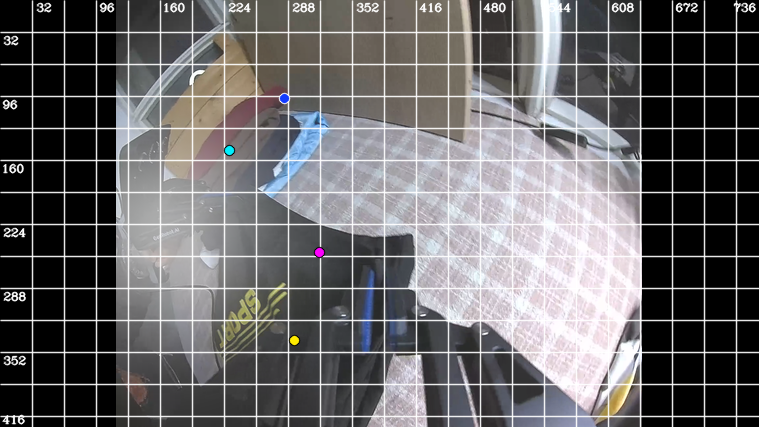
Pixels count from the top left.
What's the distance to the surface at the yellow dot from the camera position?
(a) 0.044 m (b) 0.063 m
b
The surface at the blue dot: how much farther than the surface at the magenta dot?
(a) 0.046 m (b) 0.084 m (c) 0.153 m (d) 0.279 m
b
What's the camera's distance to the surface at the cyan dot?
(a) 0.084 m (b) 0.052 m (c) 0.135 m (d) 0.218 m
d
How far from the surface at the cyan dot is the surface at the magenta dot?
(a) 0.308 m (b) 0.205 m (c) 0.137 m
b
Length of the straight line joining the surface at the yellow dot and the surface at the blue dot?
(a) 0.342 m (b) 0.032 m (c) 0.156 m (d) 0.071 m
a
